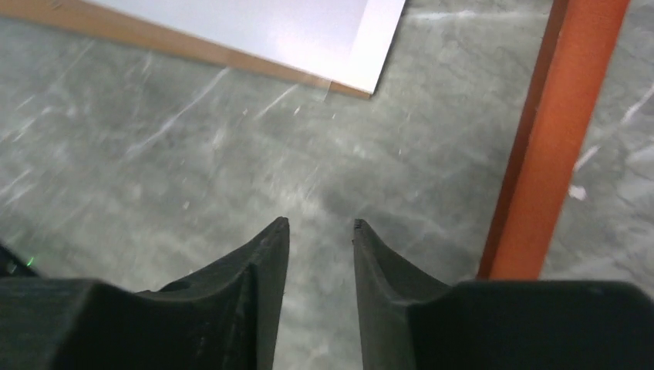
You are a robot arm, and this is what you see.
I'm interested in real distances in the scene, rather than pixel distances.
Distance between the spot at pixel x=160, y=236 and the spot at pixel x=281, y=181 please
About 89 millimeters

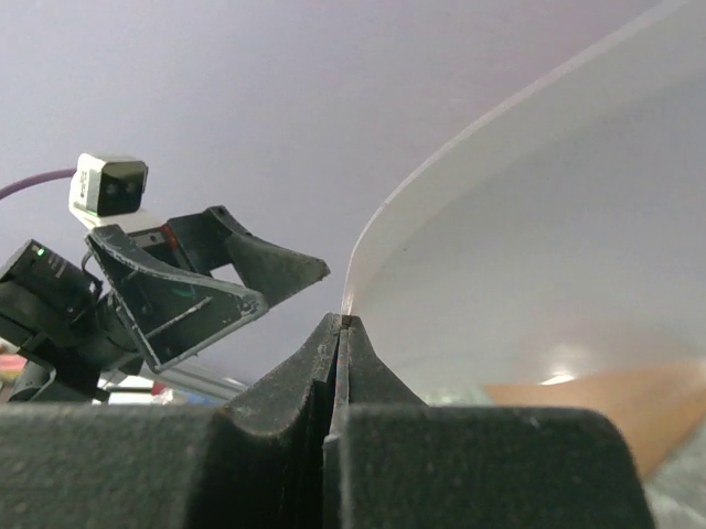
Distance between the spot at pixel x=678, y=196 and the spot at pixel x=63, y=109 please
About 626 millimeters

